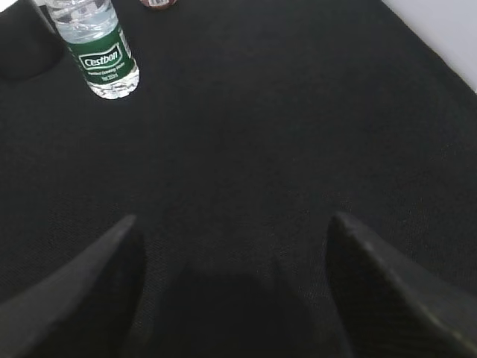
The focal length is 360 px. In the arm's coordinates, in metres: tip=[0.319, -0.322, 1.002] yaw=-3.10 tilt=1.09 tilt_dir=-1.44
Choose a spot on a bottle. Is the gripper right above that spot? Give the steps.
Bottle: at (86, 24)
Going straight down, the gripper lands at: (275, 349)
Gap right in the picture ≈ -0.143 m
Gap up in the picture ≈ 0.259 m
Picture right, in the arm's axes = (cos(yaw), sin(yaw)) = (cos(-3.10), sin(-3.10)) = (-0.999, -0.042)
Picture up, in the arm's axes = (-sin(yaw), cos(yaw)) = (0.042, -0.999)
Move = gap right * picture right + gap up * picture up = -0.143 * (-0.999, -0.042) + 0.259 * (0.042, -0.999) = (0.154, -0.253) m
New position = tip + move = (0.319, -0.322) + (0.154, -0.253) = (0.473, -0.575) m
Length of the move = sqrt(0.154^2 + (-0.253)^2) = 0.296 m
Lined up (within 0.02 m)? 0.296 >= 0.02, so no
